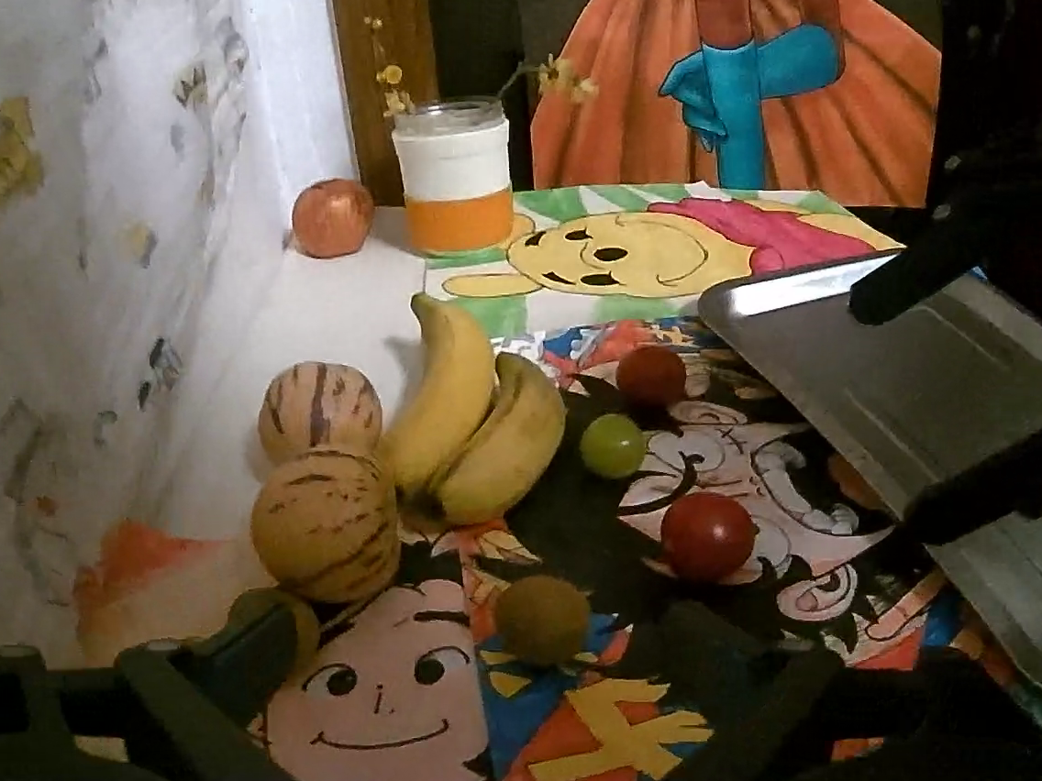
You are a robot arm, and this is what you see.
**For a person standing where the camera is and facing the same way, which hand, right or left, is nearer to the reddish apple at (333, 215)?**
Left.

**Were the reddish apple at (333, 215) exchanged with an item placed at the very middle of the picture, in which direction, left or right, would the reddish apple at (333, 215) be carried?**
Right.

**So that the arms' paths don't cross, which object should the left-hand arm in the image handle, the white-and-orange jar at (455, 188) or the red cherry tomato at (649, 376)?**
The white-and-orange jar.

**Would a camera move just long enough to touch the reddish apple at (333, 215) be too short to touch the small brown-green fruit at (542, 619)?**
No.

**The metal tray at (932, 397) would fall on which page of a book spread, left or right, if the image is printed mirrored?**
Left.

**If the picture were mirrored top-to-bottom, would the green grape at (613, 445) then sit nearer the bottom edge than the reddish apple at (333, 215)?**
No.

